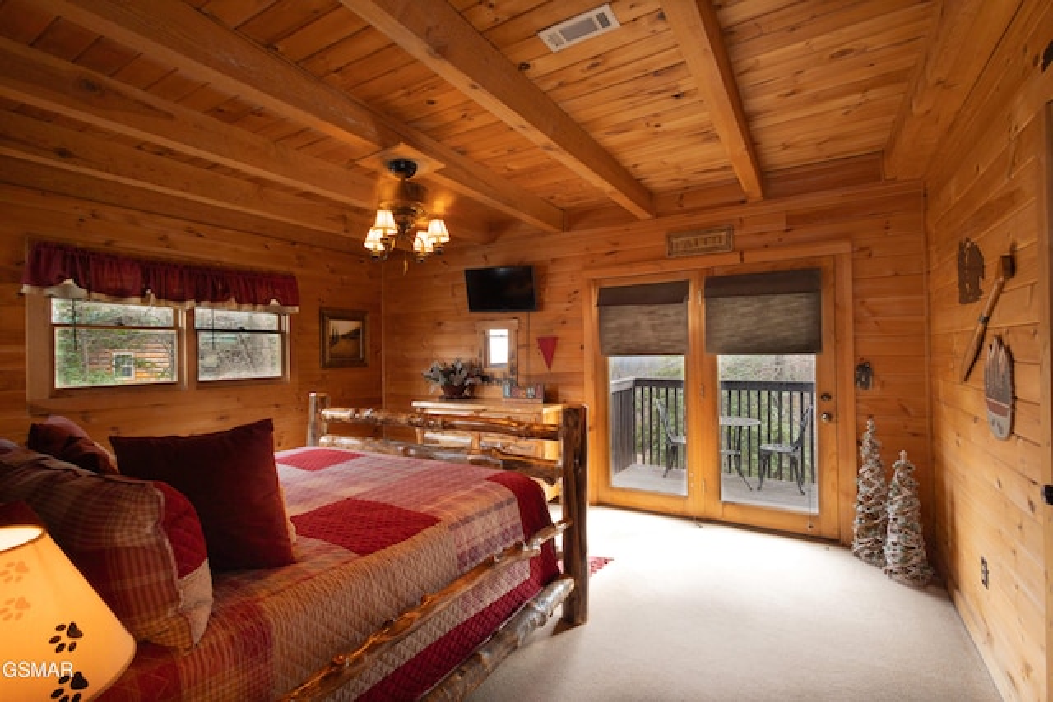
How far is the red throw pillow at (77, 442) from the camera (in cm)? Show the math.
Edge pixels: (27, 436), (118, 470)
Real span ≈ 29.8 cm
Span in the image = √((118 - 27)² + (470 - 436)²) = 97 px
Focal length ≈ 510 px
Depth = focal length × real span / span in the image = 510 × 29.8 / 97 = 156.7 cm
